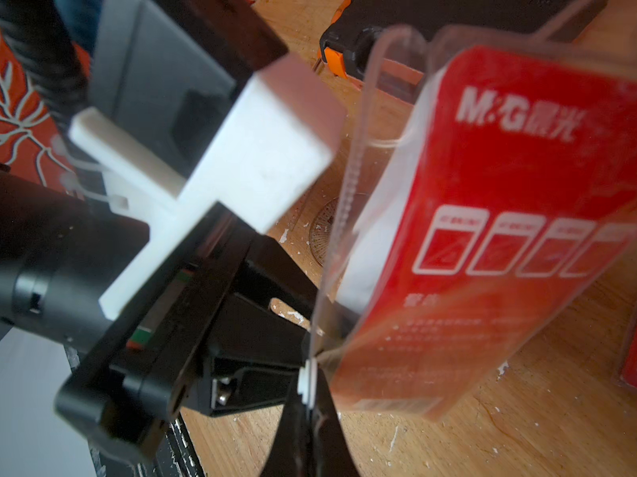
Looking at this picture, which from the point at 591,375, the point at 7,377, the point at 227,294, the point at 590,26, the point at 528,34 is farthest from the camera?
the point at 7,377

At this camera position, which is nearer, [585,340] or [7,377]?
[585,340]

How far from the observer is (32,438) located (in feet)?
1.275

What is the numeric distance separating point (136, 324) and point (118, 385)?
0.053 ft

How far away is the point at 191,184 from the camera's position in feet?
0.206

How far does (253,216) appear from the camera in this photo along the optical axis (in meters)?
0.064

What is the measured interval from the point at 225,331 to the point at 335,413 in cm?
4.7

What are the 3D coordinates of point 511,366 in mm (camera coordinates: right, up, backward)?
(161, -100, -232)

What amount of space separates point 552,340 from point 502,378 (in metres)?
0.050

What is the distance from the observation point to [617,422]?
202 millimetres

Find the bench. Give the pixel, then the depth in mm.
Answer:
(494, 450), 218 mm

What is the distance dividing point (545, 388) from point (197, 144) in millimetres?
293

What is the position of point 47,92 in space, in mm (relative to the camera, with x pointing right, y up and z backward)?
(-65, 33, -61)

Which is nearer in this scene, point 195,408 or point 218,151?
point 218,151

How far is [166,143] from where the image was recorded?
0.201 ft

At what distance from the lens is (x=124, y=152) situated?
60 millimetres

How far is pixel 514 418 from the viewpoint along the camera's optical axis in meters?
0.221

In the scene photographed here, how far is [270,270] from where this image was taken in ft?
0.385
